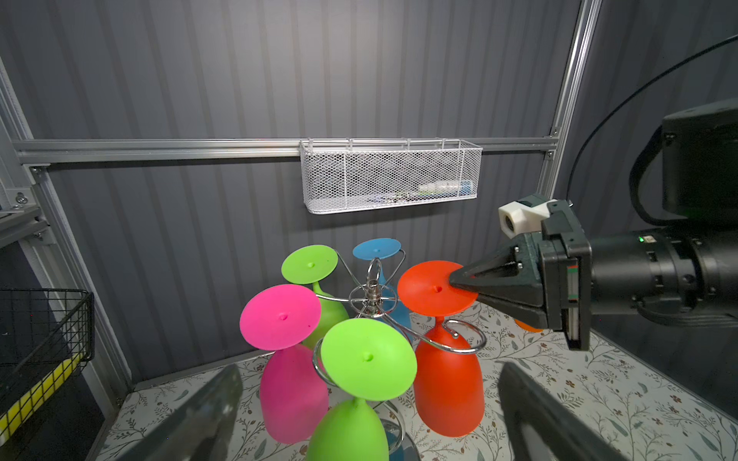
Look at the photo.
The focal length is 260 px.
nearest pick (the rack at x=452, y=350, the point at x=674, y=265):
point at x=674, y=265
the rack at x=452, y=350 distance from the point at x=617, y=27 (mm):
877
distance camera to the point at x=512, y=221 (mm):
278
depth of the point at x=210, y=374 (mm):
584
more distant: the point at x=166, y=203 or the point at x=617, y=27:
point at x=617, y=27
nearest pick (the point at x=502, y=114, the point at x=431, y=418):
point at x=431, y=418
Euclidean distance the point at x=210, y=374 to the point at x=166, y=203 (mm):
365
